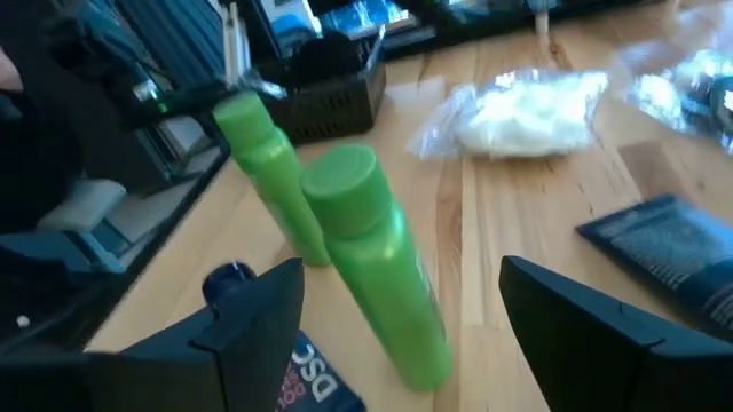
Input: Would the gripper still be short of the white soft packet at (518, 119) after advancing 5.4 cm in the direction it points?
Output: yes
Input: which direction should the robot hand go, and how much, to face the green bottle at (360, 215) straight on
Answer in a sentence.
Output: Centering the claw on the green bottle at (360, 215) means moving it 1.4 cm to the left and 1.9 cm up.
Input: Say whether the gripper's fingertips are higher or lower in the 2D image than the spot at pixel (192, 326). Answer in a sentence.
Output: The gripper's fingertips are higher in the 2D image.
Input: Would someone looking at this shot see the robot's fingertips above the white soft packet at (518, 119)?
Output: No.
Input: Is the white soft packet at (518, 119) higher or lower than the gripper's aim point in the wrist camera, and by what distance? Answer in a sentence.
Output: In the wrist camera image, the vertical offset of the white soft packet at (518, 119) from the gripper's pointing line is 2.7 cm up.
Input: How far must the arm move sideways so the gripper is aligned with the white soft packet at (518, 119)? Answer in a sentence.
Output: With respect to the gripper tips, the lateral displacement of the white soft packet at (518, 119) is 7.4 cm to the right.
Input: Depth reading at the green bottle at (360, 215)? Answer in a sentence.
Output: In this image, the depth of the green bottle at (360, 215) is roughly 9.8 cm.
